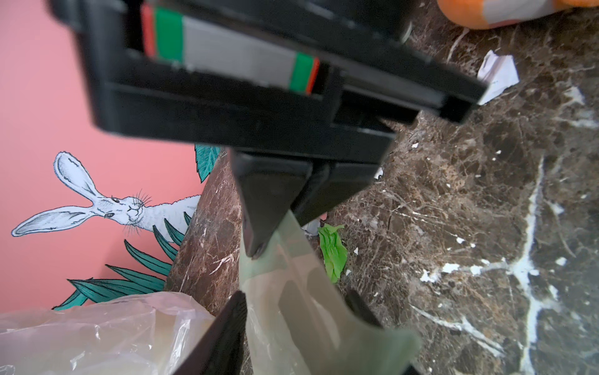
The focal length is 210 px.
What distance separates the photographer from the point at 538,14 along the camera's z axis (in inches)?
8.51

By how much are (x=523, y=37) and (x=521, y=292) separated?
253 millimetres

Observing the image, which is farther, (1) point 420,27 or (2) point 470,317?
(1) point 420,27

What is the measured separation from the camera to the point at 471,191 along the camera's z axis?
22.3 centimetres

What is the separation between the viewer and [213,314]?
410mm

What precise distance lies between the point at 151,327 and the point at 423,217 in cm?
33.6

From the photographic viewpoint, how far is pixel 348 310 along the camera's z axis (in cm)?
6.9

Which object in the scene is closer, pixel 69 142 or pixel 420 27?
pixel 420 27

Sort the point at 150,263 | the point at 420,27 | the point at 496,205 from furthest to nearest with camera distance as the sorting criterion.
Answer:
the point at 150,263 → the point at 420,27 → the point at 496,205

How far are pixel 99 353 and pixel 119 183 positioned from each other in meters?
0.39

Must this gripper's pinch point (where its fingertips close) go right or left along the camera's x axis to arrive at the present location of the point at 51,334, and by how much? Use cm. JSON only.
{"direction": "left", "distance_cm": 22.7}

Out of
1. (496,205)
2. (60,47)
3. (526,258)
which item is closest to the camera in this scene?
(526,258)

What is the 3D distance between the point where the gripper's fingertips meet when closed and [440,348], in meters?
0.21

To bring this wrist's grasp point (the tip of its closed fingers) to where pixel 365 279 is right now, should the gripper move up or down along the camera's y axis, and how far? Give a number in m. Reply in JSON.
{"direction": "down", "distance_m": 0.063}

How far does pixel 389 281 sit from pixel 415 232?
0.06 m

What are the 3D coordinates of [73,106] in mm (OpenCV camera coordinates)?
(-436, -138, 415)

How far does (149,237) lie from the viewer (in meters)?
0.55

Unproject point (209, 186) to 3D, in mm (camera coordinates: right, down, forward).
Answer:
(-227, 12, 566)

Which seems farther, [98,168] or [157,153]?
[157,153]

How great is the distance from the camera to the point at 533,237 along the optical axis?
0.615 feet

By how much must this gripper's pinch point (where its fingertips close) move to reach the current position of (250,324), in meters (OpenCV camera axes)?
(-0.025, 0.027, 0.029)

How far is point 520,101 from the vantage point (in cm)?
22.0

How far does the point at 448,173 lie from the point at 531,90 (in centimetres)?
10.8

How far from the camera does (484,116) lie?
0.24 meters

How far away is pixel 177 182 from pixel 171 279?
0.23 metres

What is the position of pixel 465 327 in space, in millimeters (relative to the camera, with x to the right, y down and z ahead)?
(161, 128, 197)

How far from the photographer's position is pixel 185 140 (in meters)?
0.04
